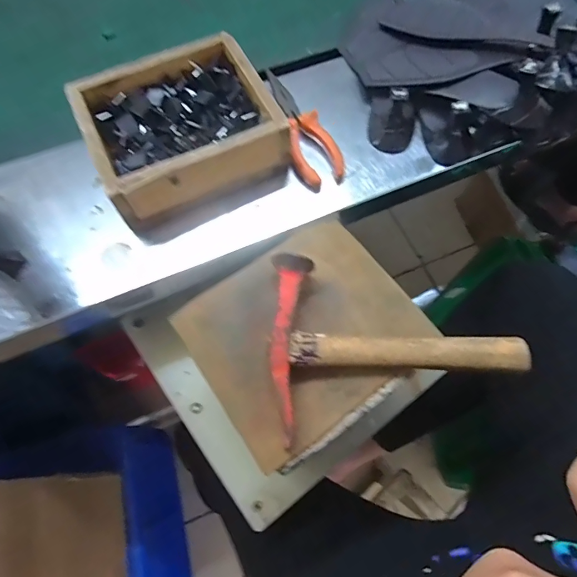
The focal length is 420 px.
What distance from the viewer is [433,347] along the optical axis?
331mm

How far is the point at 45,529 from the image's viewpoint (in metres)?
0.54

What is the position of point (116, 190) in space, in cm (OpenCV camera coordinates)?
(-15.1, -8.6, 36.4)

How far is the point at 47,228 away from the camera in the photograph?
0.42m

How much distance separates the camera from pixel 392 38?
0.49 m

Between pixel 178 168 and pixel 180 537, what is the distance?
91.7 cm

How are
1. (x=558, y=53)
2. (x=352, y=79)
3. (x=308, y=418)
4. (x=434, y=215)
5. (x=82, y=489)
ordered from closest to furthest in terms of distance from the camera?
(x=308, y=418) < (x=558, y=53) < (x=352, y=79) < (x=82, y=489) < (x=434, y=215)

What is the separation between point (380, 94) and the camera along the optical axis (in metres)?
0.47

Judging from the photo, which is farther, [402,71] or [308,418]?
[402,71]

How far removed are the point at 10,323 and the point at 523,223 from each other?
3.630 feet

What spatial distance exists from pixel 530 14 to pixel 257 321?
1.615 ft

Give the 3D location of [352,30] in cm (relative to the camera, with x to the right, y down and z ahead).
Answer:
(8.2, -32.8, 52.8)

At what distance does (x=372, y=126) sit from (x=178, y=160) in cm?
22.6

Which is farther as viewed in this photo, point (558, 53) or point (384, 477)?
point (384, 477)

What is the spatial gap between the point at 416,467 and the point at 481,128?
85.7cm

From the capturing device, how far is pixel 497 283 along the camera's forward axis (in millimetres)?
566

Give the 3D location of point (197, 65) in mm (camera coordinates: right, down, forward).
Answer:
(-96, -235, 438)

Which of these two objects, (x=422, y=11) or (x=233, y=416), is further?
(x=422, y=11)

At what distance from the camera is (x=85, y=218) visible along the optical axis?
1.401 ft

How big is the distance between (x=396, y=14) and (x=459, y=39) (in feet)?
0.34

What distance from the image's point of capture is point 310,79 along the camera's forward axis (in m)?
0.52

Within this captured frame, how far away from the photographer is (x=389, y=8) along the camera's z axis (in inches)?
20.86

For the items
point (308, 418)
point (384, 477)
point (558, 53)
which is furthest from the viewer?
point (384, 477)
